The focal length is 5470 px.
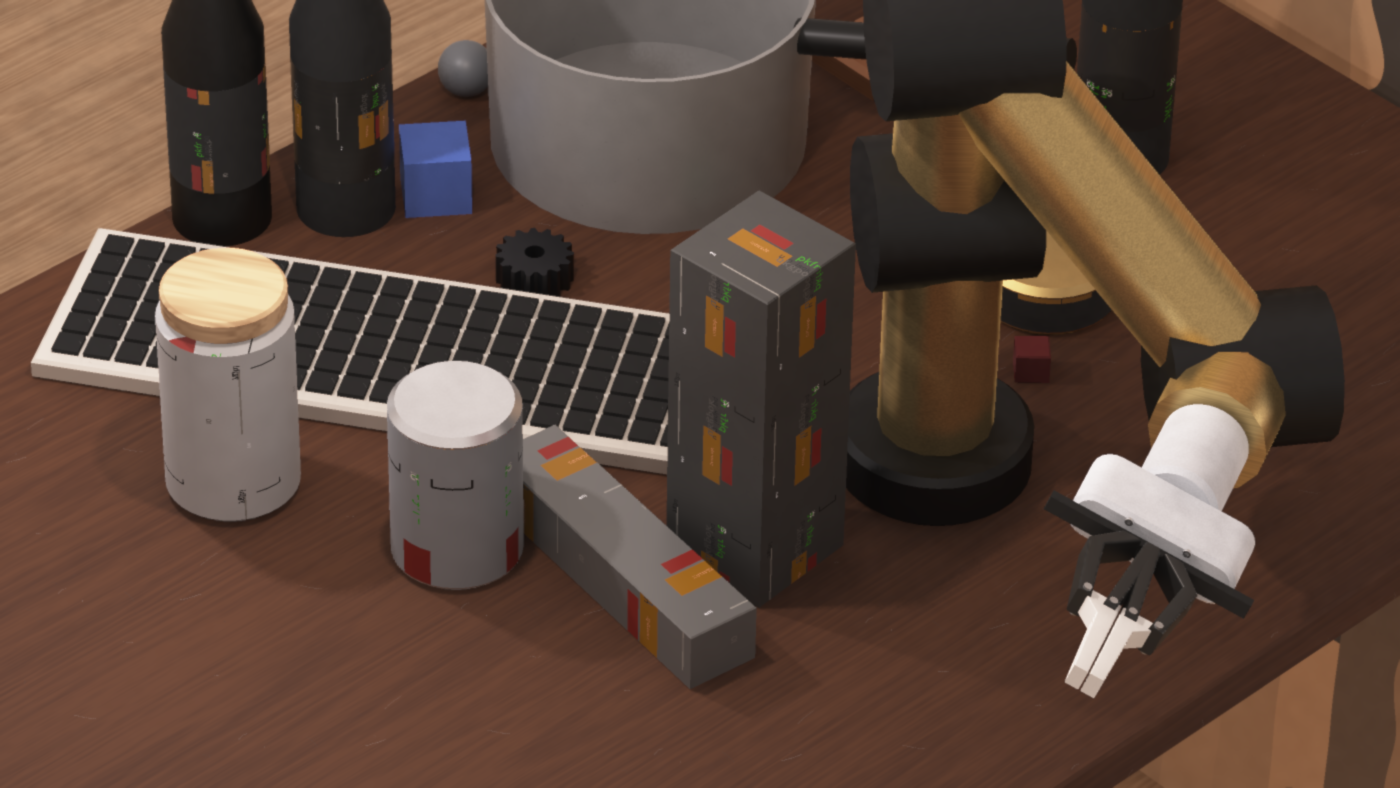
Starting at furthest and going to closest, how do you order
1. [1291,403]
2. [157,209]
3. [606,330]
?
[157,209] → [606,330] → [1291,403]

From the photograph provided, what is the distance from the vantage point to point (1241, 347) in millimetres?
2946

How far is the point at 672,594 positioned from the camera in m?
2.973

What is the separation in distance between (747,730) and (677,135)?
443mm

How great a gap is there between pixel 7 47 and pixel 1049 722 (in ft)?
6.309

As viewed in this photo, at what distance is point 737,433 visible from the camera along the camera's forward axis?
2.958m

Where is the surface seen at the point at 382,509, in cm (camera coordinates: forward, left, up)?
(308.3, 17.9, -6.5)

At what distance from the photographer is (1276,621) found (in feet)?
9.911

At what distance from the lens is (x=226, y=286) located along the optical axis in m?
3.005

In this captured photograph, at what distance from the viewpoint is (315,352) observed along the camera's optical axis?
3.165 metres

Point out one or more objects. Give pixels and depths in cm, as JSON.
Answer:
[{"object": "gear", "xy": [535, 263], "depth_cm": 322.5}, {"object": "jar", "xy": [228, 384], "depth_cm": 300.2}]

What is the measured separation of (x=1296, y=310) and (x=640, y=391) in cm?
40.4

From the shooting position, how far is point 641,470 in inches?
122.44

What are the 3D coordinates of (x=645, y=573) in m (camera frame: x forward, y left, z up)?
(2.986, 0.030, -0.098)

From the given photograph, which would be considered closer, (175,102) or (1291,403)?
(1291,403)

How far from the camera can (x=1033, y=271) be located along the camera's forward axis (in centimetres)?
299.2

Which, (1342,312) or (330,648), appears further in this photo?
(1342,312)

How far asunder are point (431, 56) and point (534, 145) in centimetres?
138.9
